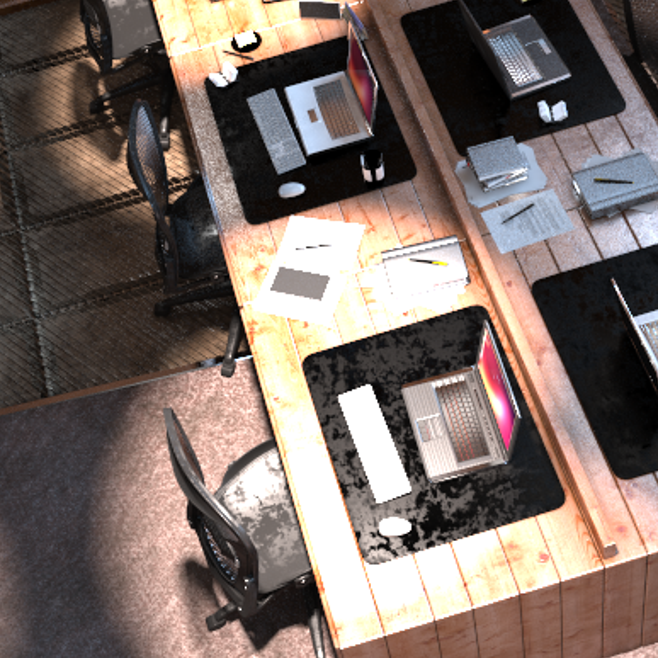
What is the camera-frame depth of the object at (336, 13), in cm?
634.2
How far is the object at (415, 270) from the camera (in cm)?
545.8
